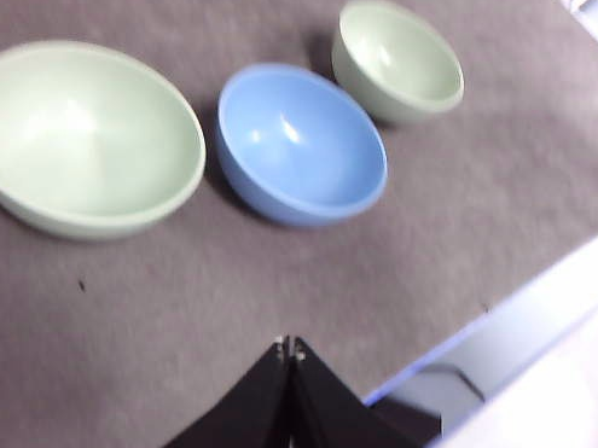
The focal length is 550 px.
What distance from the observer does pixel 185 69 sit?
469mm

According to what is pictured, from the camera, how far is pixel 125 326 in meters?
0.327

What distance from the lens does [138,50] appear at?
0.456m

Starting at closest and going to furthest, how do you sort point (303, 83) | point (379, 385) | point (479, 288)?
point (379, 385), point (303, 83), point (479, 288)

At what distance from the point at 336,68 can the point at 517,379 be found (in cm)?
31.8

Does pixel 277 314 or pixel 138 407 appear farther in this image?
pixel 277 314

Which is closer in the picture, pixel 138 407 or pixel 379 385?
pixel 138 407

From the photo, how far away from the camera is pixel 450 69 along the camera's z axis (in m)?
0.556

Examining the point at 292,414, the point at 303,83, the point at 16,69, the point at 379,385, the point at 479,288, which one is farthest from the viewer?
the point at 479,288

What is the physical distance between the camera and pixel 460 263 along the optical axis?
1.609ft

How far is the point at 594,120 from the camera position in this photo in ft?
2.519

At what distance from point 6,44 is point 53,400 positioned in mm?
263

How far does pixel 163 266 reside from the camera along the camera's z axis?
1.183 ft

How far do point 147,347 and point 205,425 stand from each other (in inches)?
9.98

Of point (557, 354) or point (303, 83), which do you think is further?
point (557, 354)

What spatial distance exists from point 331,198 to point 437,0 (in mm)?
449

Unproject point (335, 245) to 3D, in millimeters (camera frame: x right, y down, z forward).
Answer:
(29, 17, 438)

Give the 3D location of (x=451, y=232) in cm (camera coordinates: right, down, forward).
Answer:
(14.0, 0.8, 50.8)

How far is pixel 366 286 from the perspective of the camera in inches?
16.85

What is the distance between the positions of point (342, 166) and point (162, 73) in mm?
166

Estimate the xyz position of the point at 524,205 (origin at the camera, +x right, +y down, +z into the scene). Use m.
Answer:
(0.236, -0.019, 0.582)

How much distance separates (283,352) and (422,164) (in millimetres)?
451

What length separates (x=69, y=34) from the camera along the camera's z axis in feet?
1.416
